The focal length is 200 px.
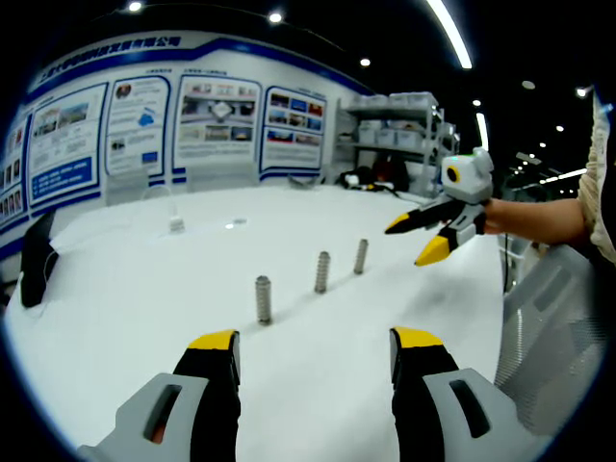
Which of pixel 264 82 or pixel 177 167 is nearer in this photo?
pixel 177 167

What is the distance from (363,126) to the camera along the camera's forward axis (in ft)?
8.203

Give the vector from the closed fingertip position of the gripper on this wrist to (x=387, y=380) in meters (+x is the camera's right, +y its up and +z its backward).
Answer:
(0.065, -0.072, -0.025)

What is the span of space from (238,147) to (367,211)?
178.7 cm

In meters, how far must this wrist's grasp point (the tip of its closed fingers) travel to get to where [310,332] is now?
0.094

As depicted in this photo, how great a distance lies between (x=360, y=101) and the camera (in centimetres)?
240.4

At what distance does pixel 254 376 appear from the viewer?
14.0 centimetres

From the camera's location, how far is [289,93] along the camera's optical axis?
2.059 m

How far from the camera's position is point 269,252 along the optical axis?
36.5 cm

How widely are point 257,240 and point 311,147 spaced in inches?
96.96

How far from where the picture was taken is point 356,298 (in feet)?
0.853

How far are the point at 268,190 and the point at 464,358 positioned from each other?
1039 millimetres

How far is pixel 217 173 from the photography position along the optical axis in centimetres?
96.1

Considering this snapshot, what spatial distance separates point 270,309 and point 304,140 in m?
2.617

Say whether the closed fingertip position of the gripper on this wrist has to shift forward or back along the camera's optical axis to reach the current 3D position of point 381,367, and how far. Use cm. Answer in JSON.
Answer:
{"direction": "forward", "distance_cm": 4.1}

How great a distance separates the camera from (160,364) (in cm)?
12.2

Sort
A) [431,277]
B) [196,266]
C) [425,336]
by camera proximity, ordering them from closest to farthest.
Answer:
[425,336] → [196,266] → [431,277]

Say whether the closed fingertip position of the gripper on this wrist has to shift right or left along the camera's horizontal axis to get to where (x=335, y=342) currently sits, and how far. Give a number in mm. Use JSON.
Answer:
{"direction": "right", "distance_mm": 21}

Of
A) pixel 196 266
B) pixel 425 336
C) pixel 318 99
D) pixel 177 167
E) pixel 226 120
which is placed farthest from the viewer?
pixel 318 99

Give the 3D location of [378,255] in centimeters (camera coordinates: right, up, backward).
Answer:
(13.5, -3.9, -39.2)

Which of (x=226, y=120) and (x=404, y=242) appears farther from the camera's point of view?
(x=226, y=120)

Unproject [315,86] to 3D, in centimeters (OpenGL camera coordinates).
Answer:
(5.7, 202.3, -221.7)

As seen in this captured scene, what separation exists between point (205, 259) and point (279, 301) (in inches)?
6.49

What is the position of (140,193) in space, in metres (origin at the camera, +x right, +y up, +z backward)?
(-1.470, 0.363, -1.272)

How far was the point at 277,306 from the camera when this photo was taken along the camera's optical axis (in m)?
0.233

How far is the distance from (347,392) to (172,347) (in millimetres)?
169

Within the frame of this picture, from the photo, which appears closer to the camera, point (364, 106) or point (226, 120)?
point (226, 120)
